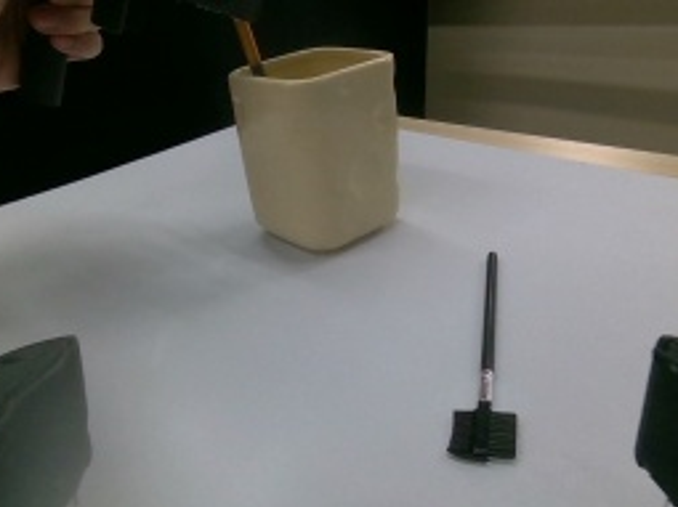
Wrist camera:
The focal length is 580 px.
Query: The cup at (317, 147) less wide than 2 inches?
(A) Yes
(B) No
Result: (B)
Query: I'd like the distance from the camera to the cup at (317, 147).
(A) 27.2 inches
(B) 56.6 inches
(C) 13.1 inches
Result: (C)
